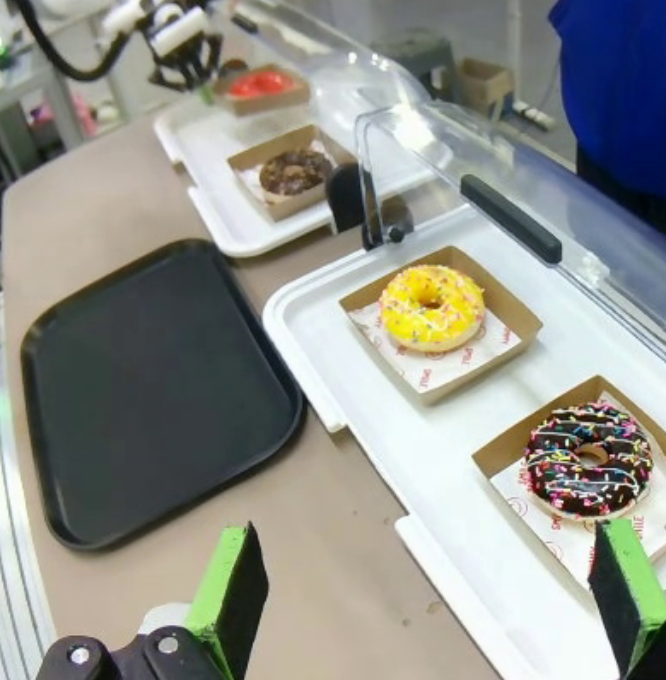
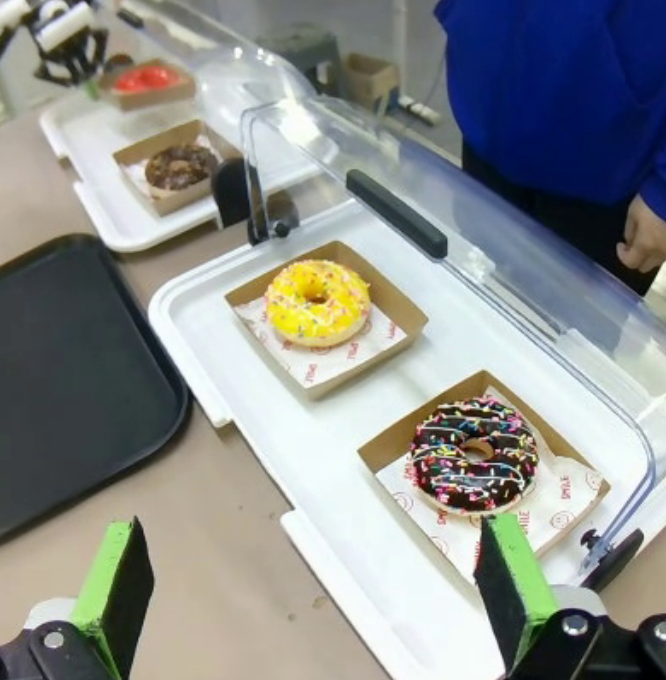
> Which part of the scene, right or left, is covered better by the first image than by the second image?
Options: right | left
left
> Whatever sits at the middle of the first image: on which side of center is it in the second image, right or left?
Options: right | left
left
